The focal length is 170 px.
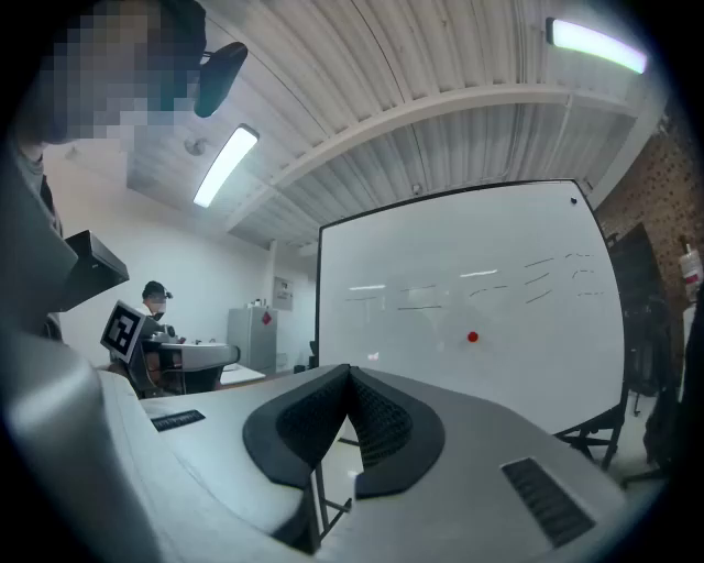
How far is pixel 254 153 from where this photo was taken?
1583 mm

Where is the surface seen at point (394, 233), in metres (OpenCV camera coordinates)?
(0.197, -0.213, 0.722)

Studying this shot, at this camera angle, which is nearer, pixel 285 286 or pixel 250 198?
pixel 250 198

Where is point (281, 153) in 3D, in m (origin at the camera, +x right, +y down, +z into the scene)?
(-0.850, -1.558, 1.655)

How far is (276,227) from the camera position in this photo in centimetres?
316.7

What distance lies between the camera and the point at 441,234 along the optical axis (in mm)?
628

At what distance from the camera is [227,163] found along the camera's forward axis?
1.22 m

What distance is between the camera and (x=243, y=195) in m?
2.22

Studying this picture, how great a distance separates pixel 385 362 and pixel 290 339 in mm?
3421

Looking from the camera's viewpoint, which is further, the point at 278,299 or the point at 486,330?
the point at 278,299

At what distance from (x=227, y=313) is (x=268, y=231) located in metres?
1.87

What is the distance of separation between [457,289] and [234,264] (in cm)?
359.7

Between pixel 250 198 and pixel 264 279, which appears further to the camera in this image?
pixel 264 279

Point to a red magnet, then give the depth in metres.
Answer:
[472,337], 0.496 metres

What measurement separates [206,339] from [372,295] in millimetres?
3175

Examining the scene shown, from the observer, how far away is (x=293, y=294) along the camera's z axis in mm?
3782

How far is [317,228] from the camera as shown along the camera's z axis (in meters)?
3.31

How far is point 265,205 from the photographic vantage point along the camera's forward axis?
253.1 cm
